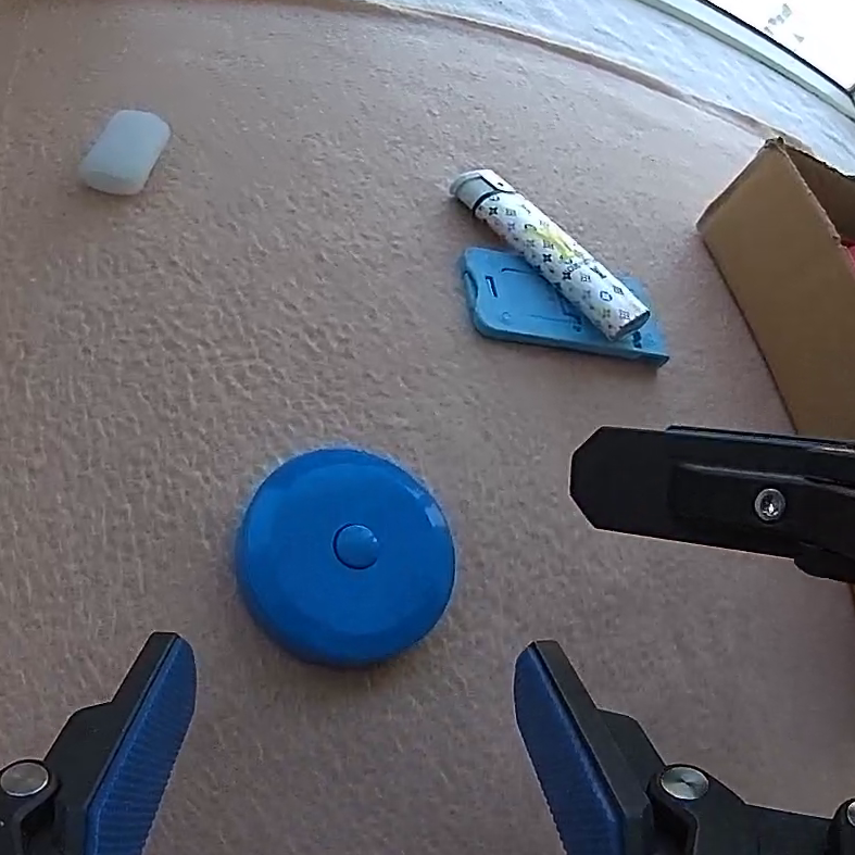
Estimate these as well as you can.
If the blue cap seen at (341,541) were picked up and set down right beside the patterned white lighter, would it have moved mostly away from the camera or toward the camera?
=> away from the camera
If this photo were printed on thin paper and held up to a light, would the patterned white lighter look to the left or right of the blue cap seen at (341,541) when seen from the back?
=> left
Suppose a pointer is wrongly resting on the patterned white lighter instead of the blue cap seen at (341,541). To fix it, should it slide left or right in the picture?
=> left
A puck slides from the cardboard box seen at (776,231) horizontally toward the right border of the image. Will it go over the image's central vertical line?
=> no
